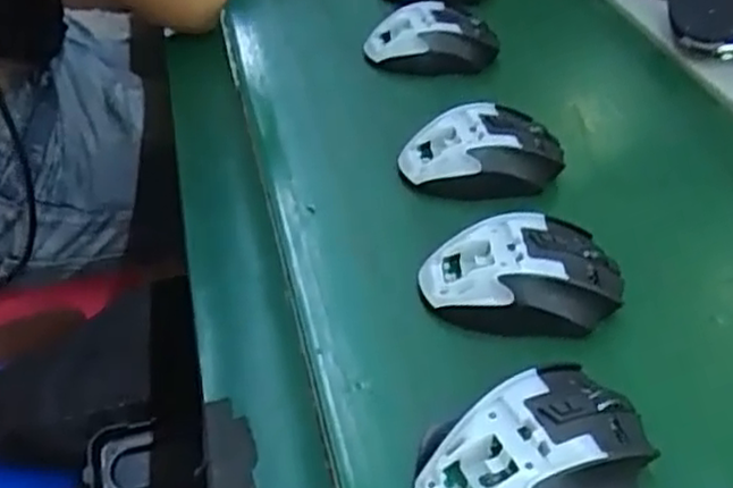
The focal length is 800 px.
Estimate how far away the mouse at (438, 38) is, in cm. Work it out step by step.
Edge pixels: (363, 45), (499, 45)
True size ≈ 11.7 cm
Apparent size = 499 − 363 = 136 px
Distance from the camera = focal length × true size ÷ apparent size = 800 × 11.7 ÷ 136 = 68.8 cm
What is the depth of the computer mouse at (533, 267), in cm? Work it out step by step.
Edge pixels: (417, 276), (624, 281)
True size ≈ 11.8 cm
Apparent size = √((624 − 417)² + (281 − 276)²) = 207 px
Distance from the camera = focal length × true size ÷ apparent size = 800 × 11.8 ÷ 207 = 45.6 cm
